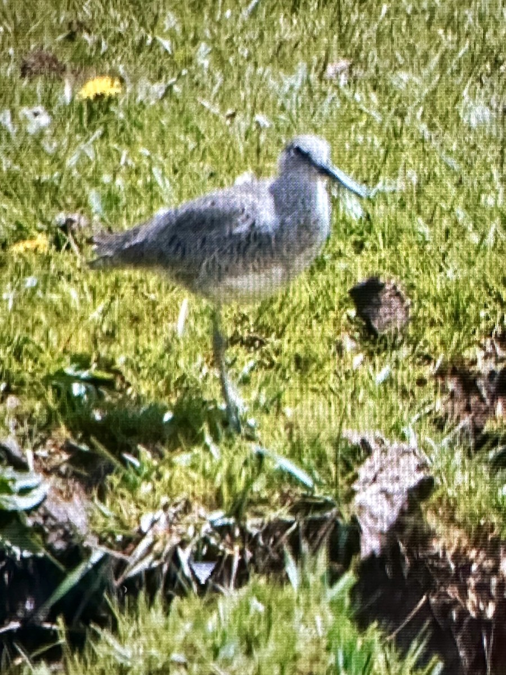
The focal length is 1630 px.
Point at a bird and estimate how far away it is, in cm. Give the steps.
Pixel: (239, 238)
Opposite edges: (95, 269), (344, 173)
Size in the image = sqrt((344 - 95)**2 + (269 - 173)**2) = 267 px
Physical size ~ 26.0 cm
Distance from the camera = focal length * physical size / size in the image = 1630 * 26.0 / 267 = 158.7 cm
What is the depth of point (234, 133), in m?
1.603
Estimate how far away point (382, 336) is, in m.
1.568
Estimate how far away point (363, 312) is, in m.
1.571
